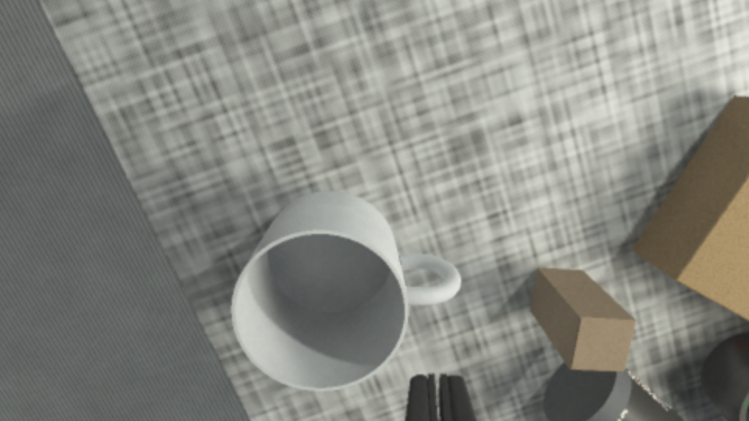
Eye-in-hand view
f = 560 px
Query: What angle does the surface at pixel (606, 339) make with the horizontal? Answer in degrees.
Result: 0
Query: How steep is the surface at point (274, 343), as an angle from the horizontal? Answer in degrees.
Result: 90
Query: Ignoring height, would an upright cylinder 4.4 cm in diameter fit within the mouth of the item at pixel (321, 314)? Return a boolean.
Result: True
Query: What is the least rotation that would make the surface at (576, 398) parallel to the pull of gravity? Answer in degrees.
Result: 0
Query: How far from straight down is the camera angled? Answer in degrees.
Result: 14
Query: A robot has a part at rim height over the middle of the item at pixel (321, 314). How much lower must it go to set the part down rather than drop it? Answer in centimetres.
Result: 9.1
